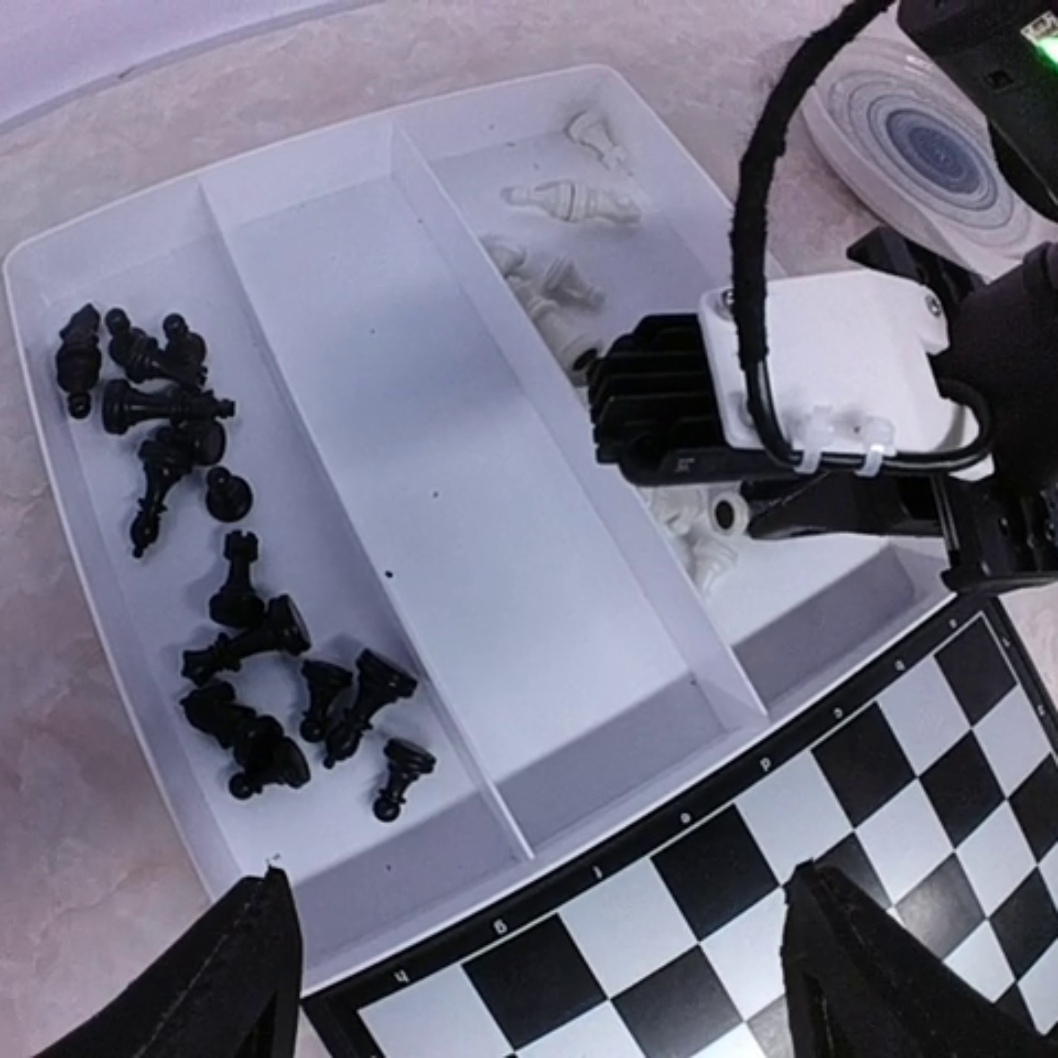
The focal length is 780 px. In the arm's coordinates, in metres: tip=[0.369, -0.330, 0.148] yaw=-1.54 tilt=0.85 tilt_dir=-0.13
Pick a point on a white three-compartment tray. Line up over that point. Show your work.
White three-compartment tray: pixel (441, 523)
Where the gripper would land: (459, 867)
Offset right in the image ≈ -0.007 m
Offset up in the image ≈ 0.109 m
Image right, in the arm's axes = (cos(yaw), sin(yaw)) = (cos(-1.54), sin(-1.54)) = (0.031, -1.000)
Image up, in the arm's axes = (-sin(yaw), cos(yaw)) = (1.000, 0.031)
Move = offset right × image right + offset up × image up = -0.007 × (0.031, -1.000) + 0.109 × (1.000, 0.031) = (0.109, 0.010) m
New position = tip + move = (0.369, -0.330) + (0.109, 0.010) = (0.478, -0.320) m
Length of the move = √(0.109² + 0.010²) = 0.109 m
Lined up before the move (within 0.02 m)? 0.109 ≥ 0.02, so no
